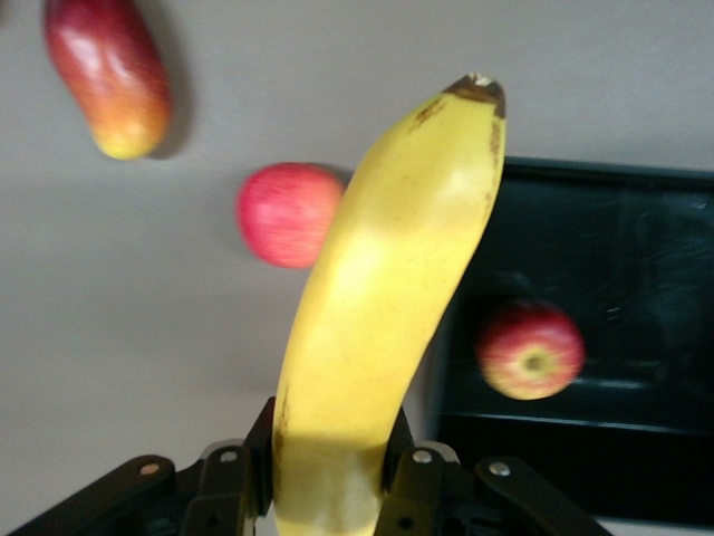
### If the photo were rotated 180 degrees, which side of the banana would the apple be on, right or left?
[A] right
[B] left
B

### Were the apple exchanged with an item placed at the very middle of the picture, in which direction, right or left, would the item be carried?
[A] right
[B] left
A

